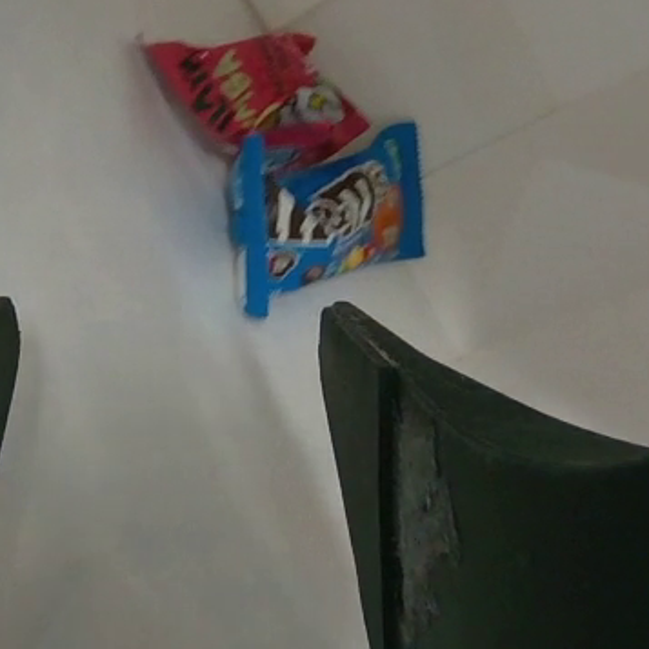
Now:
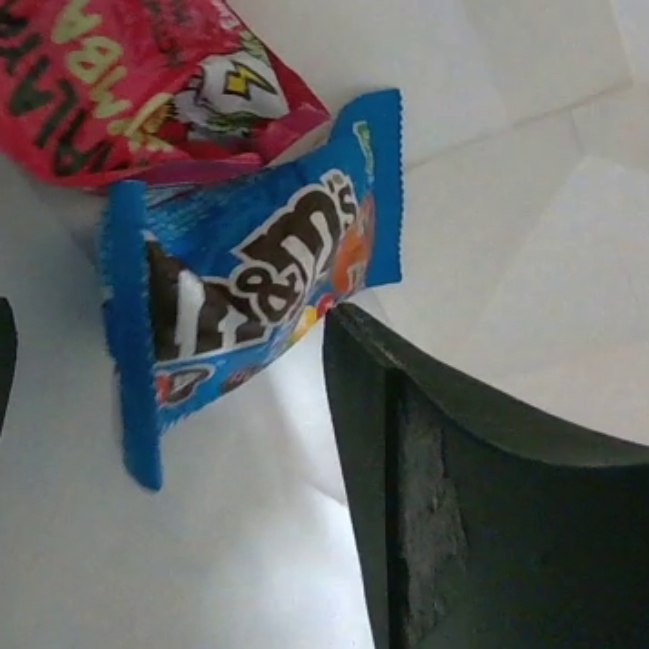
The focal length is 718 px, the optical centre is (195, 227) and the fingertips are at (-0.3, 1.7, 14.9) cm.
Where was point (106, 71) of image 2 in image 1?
[243, 93]
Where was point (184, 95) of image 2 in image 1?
[286, 108]
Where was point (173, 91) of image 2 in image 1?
[279, 105]
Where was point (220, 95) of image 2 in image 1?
[306, 109]
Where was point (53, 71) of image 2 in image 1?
[214, 92]
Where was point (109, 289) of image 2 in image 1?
[241, 200]
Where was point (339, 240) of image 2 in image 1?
[375, 203]
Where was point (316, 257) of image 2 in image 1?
[360, 205]
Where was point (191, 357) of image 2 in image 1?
[286, 241]
